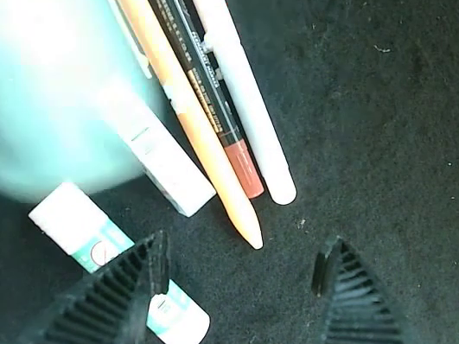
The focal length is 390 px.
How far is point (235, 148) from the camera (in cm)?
17.7
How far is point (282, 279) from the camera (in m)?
0.195
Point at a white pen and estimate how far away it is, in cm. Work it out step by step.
Pixel: (222, 40)
Endpoints: (231, 95), (256, 85)
Size in the image = √((256 - 231)² + (95 - 85)²) = 27 px
Physical size ≈ 1.2 cm
Depth = focal length × physical size / size in the image = 390 × 1.2 / 27 = 17.3 cm
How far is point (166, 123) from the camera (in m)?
0.178
